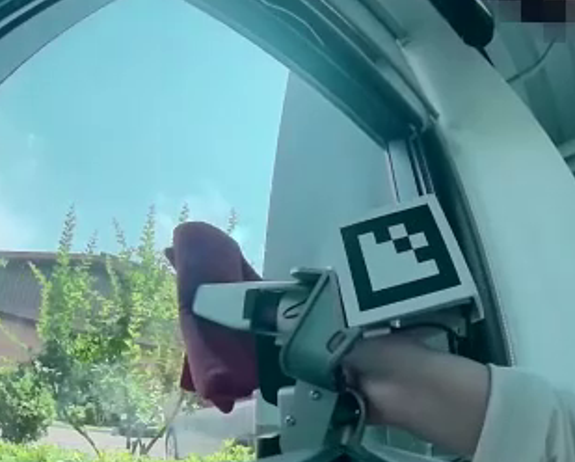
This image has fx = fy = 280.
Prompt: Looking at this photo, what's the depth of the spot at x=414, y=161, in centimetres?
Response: 63.9 centimetres.

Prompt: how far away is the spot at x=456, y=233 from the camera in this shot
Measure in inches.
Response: 20.0 inches.

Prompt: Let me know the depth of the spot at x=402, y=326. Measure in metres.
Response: 0.143 metres.

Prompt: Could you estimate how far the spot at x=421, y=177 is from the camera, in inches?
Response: 23.6 inches.

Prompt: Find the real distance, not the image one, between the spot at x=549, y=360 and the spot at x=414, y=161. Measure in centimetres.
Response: 51.5 centimetres.

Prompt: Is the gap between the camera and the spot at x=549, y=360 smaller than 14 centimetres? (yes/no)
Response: No.

